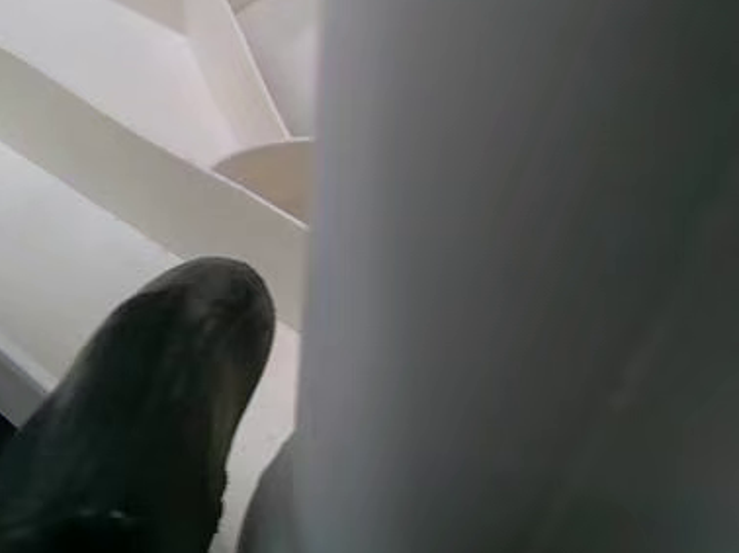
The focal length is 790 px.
[INFO] camera-to-spot at pixel <702, 157> distance (centimetres): 6
[INFO] depth to the spot at pixel <575, 372> (centimetres): 7
[INFO] depth at the spot at pixel <560, 143> (centimetres): 6
[INFO] the spot at pixel <556, 196> distance from viewpoint (centimetres): 6
